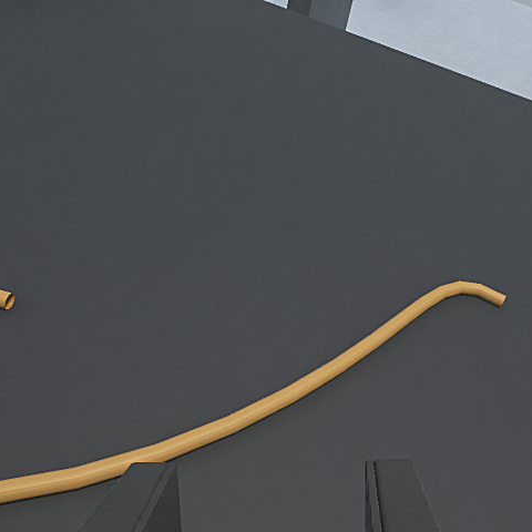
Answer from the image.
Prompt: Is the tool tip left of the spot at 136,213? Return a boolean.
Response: false

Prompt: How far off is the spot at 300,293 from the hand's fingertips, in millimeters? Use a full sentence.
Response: The spot at 300,293 sits 121 mm from the gripper's fingertips.

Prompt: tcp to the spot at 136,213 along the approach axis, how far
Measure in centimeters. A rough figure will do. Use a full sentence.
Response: Along the gripper's pointing direction, the spot at 136,213 lies ahead of the fingertips by 14 cm.

